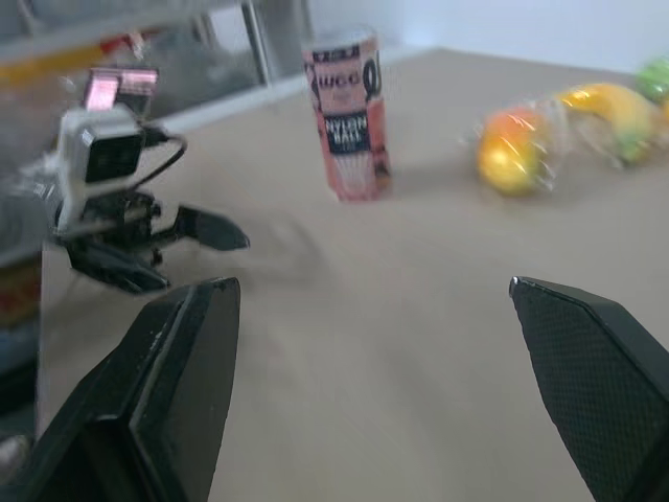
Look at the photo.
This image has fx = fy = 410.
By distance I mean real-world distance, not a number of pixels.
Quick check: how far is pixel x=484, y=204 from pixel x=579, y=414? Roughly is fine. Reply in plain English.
Measured in 3D, the distance from pixel x=484, y=204 to pixel x=579, y=414 is 13 inches.

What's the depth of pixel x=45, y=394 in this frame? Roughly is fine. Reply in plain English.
Along the camera's viewing axis, pixel x=45, y=394 is 11 inches out.

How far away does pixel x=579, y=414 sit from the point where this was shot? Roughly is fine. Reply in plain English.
Pixel x=579, y=414 appears at a camera distance of 3 inches.

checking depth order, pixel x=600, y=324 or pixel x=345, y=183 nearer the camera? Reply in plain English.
Comparing how far pixel x=600, y=324 and pixel x=345, y=183 are from the camera, the nearer is pixel x=600, y=324.

